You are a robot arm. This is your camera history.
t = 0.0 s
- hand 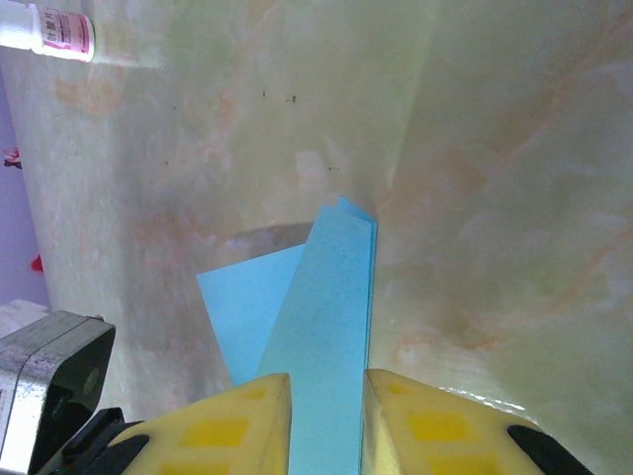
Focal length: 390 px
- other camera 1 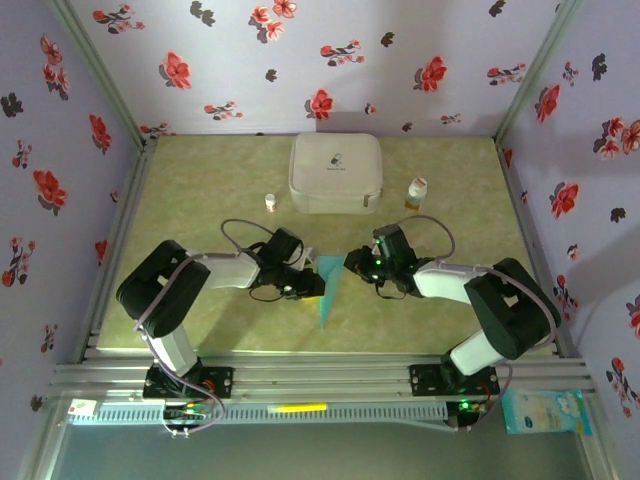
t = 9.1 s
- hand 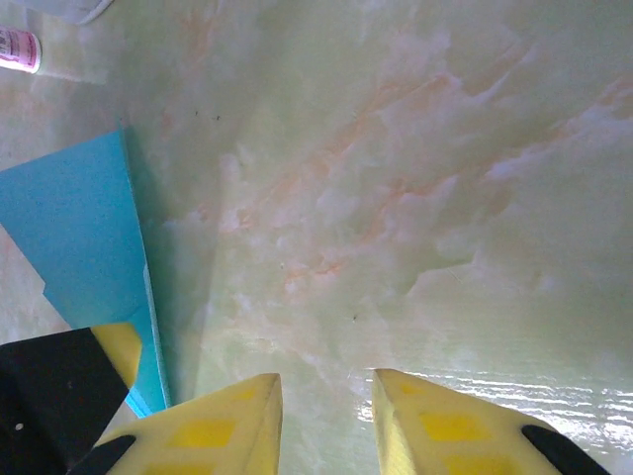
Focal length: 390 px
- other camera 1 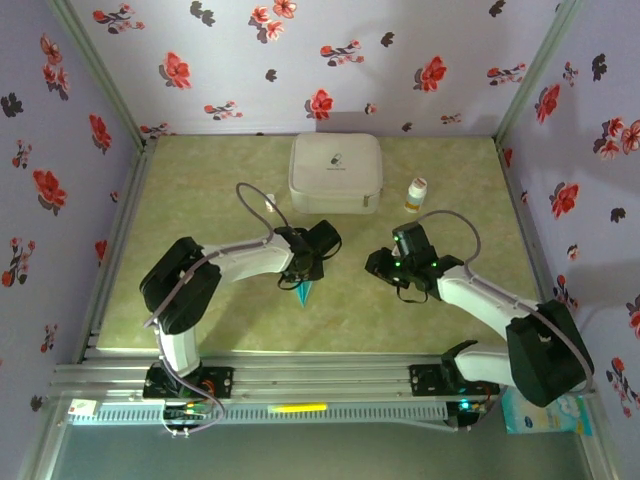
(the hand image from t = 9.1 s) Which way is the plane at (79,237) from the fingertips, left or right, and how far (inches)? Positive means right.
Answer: -5.5
